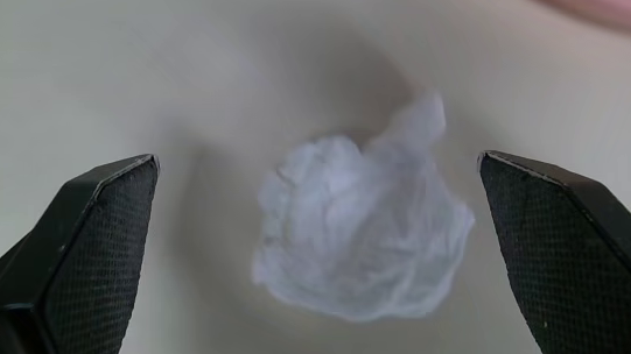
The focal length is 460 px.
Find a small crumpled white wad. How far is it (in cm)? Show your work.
Position in the image: (365, 225)
Edges: (256, 251), (456, 196)
Span in the image = sqrt((456 - 256)^2 + (251 - 196)^2) = 207 px
Physical span ≈ 5.2 cm
Depth = focal length * physical span / span in the image = 460 * 5.2 / 207 = 11.6 cm
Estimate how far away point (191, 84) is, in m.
0.136
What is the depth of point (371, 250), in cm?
10.6
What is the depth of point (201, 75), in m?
0.137
